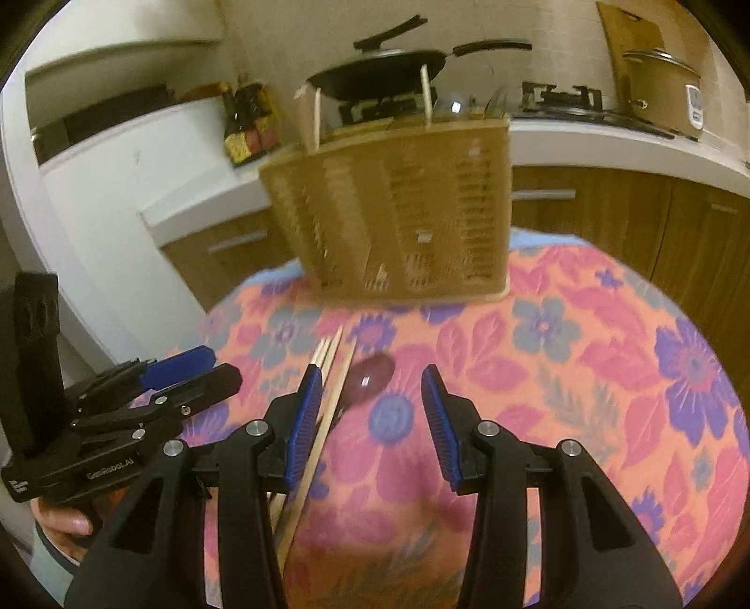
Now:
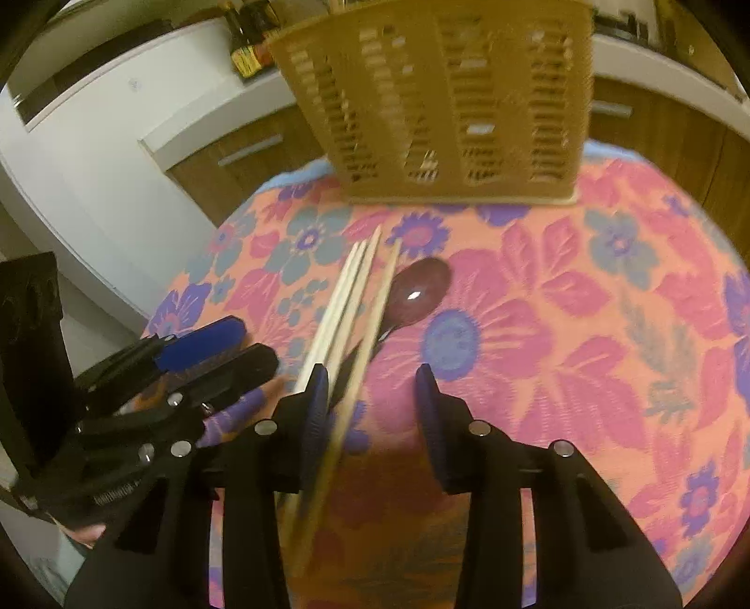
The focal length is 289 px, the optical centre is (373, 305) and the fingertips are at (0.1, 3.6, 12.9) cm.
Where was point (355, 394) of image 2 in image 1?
[317, 457]
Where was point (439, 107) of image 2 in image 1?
[386, 232]
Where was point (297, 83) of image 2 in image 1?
[279, 206]
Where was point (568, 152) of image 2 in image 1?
[495, 257]
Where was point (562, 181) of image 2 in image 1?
[492, 280]
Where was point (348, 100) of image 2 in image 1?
[319, 223]
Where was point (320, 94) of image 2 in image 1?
[297, 216]
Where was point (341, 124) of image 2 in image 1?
[312, 242]
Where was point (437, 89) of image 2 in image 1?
[384, 219]
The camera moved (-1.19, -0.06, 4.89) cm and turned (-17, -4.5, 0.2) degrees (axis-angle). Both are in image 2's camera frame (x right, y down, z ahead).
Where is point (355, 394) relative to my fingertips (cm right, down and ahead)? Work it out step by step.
Same point in image 1: (317, 457)
Lens distortion: too large to triangulate
Estimated depth ≈ 14.0 cm
Right of the camera ≈ -1.0 cm
Down from the camera ≈ 4.5 cm
From the fingertips = (right, down, depth) − fingertips = (-1.0, 4.5, 14.0) − (0.1, 3.6, 12.9) = (-1.1, 0.9, 1.1) cm
Between the fingers? maybe
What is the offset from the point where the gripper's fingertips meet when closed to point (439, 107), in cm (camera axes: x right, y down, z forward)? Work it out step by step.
Same point in image 1: (386, 232)
Lens distortion: too large to triangulate
Estimated depth ≈ 12.9 cm
Right of the camera ≈ 3.6 cm
Down from the camera ≈ -11.0 cm
From the fingertips = (right, down, depth) − fingertips = (3.6, -11.0, 12.9) − (0.1, 3.6, 12.9) = (3.5, -14.6, 0.0) cm
Between the fingers? no
